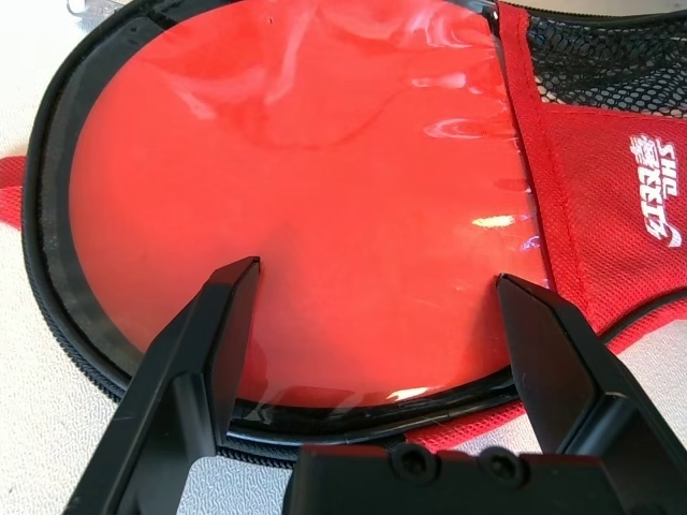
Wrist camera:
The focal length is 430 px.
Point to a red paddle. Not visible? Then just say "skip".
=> [323, 194]
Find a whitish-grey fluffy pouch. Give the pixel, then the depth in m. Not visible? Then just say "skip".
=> skip
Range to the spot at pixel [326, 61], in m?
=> 0.157
